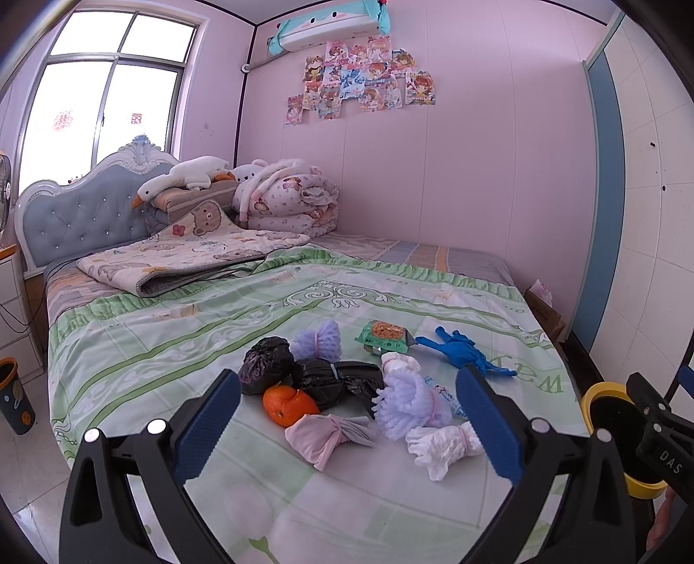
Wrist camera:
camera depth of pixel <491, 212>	1447mm
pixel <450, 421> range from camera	241mm
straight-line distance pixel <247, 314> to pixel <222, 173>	1613mm
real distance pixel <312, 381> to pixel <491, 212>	1620mm
